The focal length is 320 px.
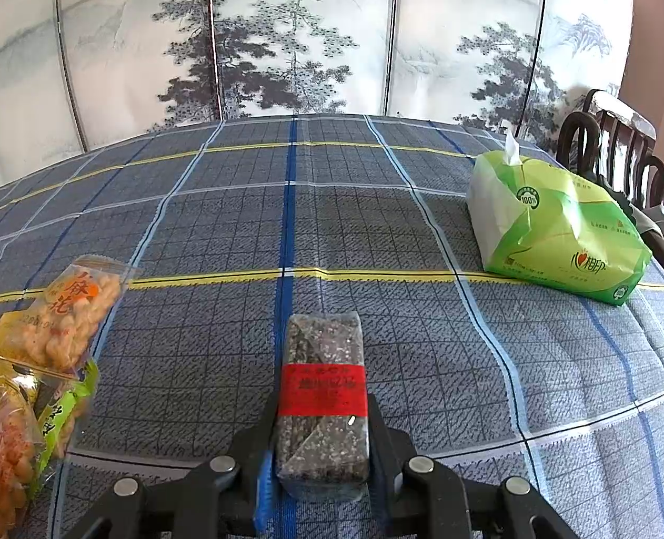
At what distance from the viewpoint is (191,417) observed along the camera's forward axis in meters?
0.115

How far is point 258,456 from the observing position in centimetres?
7.2

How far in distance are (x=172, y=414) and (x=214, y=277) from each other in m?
0.085

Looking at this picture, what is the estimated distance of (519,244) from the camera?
170 millimetres

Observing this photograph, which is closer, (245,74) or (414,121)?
(414,121)

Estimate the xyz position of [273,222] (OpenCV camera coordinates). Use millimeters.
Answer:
(-40, -33, 222)

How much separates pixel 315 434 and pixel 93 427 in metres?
0.109

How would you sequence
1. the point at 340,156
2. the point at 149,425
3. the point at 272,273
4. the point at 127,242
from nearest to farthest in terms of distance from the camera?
1. the point at 149,425
2. the point at 272,273
3. the point at 127,242
4. the point at 340,156

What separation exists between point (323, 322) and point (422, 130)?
1.338 ft

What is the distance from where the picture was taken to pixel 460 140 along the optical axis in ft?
1.358

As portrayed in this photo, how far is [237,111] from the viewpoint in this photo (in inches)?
32.51

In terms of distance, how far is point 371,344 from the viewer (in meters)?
0.148

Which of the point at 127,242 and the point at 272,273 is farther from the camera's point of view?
the point at 127,242

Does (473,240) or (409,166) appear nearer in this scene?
(473,240)

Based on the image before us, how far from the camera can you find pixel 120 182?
291 mm

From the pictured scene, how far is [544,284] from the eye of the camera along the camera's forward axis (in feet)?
0.605

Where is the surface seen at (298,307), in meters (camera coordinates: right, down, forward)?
(-0.017, 0.019, 0.163)

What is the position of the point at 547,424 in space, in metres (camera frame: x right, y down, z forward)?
(0.103, 0.067, 0.113)

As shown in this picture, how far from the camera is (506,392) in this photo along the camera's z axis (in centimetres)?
12.7

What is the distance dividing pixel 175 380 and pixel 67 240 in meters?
0.199

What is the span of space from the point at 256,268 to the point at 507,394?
15.0 cm

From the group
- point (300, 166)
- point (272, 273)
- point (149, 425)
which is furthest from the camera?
point (300, 166)

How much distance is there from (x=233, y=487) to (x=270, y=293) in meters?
0.115
